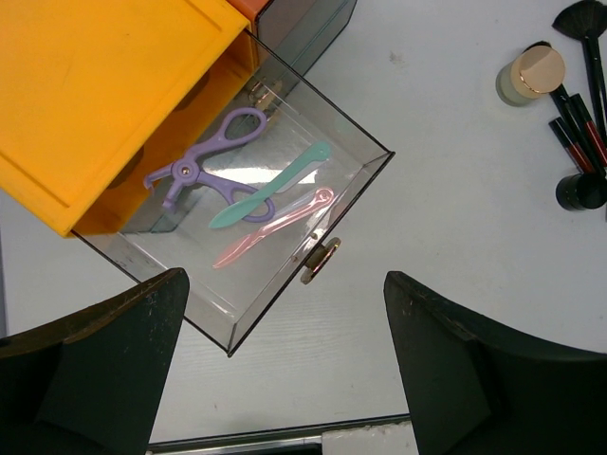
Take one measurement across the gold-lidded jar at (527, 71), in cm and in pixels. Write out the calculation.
Real size ≈ 5.2 cm
Edges: (519, 56), (541, 96)
Size in the image = √((541 − 519)² + (96 − 56)²) = 46 px
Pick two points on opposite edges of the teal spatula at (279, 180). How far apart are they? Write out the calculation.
Real size ≈ 10.6 cm
Edges: (211, 228), (329, 145)
Size in the image = √((329 − 211)² + (228 − 145)²) = 144 px
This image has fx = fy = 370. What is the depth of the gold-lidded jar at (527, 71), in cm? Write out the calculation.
Depth = focal length × real size / size in the image = 370 × 5.2 / 46 = 41.8 cm
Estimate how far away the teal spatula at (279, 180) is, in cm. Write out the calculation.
Depth = focal length × real size / size in the image = 370 × 10.6 / 144 = 27.2 cm
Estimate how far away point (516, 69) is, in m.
0.42
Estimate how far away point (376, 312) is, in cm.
45.2
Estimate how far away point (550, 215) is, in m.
0.47
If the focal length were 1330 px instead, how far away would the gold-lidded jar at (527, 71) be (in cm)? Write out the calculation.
Depth = focal length × real size / size in the image = 1330 × 5.2 / 46 = 150.3 cm
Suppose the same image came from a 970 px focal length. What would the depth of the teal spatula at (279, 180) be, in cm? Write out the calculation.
Depth = focal length × real size / size in the image = 970 × 10.6 / 144 = 71.4 cm
